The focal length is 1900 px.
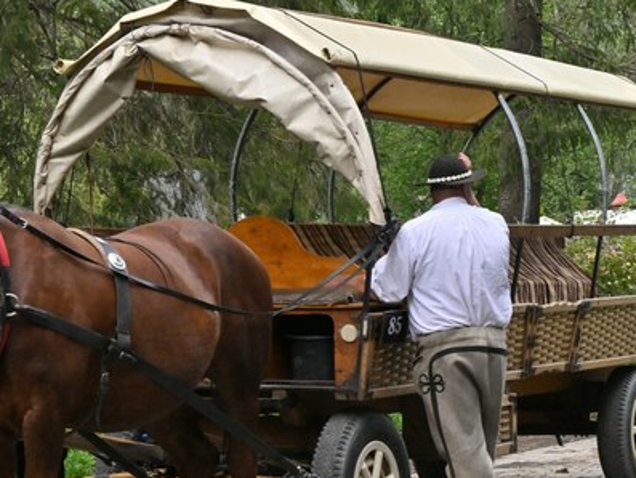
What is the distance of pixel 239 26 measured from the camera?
992cm

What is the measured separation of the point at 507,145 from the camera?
17.4 meters

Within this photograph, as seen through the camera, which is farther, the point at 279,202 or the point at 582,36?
the point at 582,36

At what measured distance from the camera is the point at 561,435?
13.1 meters

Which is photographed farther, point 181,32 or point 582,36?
point 582,36

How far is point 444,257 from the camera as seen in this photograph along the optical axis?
9.69m

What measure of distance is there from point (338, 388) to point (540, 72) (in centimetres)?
312

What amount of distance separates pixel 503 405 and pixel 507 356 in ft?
2.76

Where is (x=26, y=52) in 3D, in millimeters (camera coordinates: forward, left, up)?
(13320, 2047, 1310)

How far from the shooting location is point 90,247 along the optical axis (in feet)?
28.4

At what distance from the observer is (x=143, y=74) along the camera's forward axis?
1068 centimetres

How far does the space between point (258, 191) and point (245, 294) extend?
15.8 ft

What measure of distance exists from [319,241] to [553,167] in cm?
776

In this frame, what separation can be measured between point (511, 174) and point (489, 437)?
298 inches

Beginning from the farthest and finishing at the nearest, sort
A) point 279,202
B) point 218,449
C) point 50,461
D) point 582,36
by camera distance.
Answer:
point 582,36 > point 279,202 > point 218,449 > point 50,461

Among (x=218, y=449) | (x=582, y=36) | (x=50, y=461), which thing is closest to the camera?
(x=50, y=461)

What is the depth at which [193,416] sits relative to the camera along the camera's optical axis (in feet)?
31.1

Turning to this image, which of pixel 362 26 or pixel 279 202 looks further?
pixel 279 202

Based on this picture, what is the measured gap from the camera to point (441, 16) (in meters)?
17.5

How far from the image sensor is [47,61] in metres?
13.5

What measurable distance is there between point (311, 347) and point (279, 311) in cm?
35

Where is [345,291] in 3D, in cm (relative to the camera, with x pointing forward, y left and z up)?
(1012, -15, -28)

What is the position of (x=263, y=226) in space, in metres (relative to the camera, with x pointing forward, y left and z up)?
(10.72, 0.31, 0.07)
